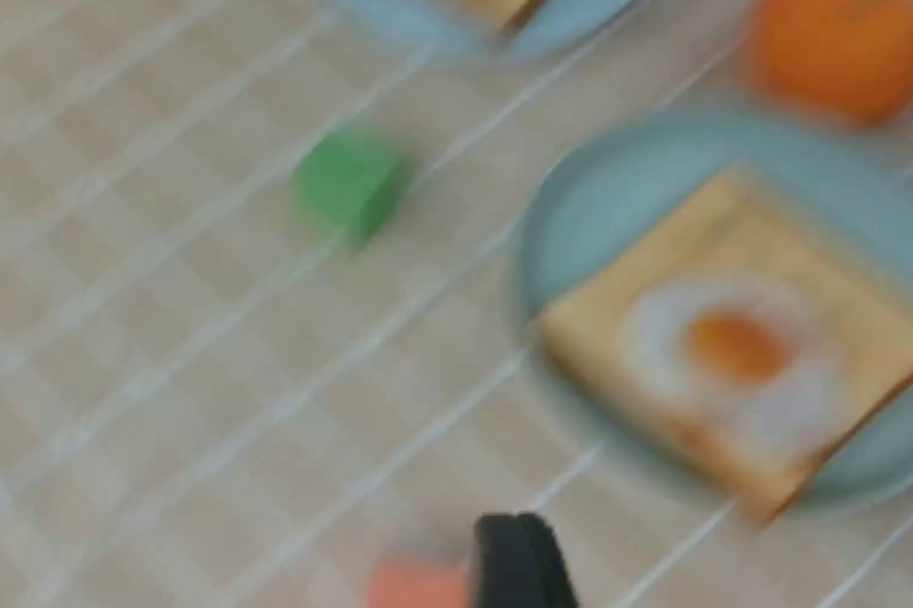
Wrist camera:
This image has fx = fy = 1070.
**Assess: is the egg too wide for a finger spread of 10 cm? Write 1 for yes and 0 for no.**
0

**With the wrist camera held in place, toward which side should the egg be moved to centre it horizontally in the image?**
Left

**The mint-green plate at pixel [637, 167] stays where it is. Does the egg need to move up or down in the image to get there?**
Up

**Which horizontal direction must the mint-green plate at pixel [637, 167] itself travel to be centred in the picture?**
Left

